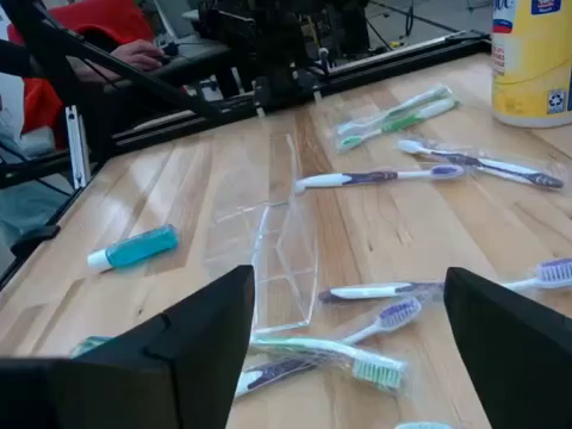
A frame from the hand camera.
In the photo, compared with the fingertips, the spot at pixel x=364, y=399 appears lower.
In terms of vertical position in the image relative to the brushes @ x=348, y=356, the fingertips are further up.
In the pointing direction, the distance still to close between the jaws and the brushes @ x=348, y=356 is 10.2 cm.
